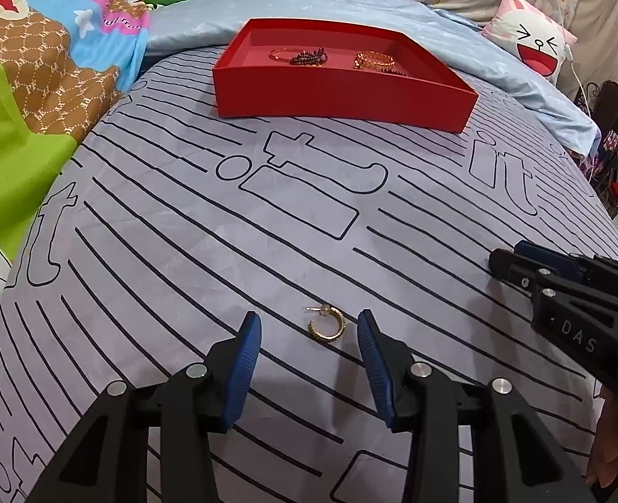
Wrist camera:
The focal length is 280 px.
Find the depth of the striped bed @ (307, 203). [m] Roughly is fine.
That's 0.17 meters.
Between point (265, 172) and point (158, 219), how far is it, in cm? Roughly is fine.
Approximately 8 centimeters.
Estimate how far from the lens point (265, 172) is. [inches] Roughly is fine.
Approximately 7 inches.
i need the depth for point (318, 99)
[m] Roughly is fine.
I'd say 0.21 meters.
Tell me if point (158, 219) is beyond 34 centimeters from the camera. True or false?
False
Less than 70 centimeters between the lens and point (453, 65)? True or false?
True
